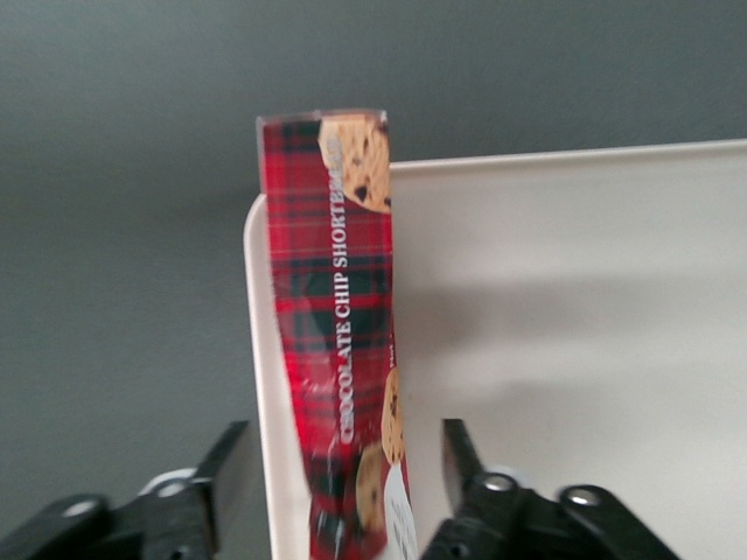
To reach the cookie box at pixel (333, 302), how far do I go left or right, up or down, forward or back in centimetres? Reply in plain English. -> You'd move 0 centimetres to the left, 5 centimetres up and 3 centimetres back.
